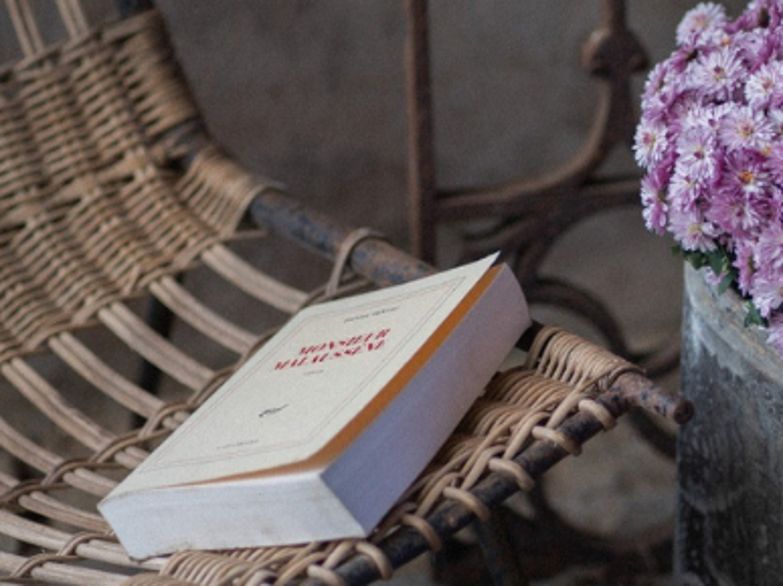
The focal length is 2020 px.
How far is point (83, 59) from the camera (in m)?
1.326
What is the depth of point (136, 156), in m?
1.327
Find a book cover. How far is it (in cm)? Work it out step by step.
Pixel: (326, 419)
Edges: (124, 544), (520, 294)
Span in pixels = √((520 − 124)² + (544 − 294)²) = 468 px
Real span ≈ 23.4 cm
Distance = focal length × real span ÷ span in pixels = 2020 × 23.4 ÷ 468 = 101.0 cm
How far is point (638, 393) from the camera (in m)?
1.001
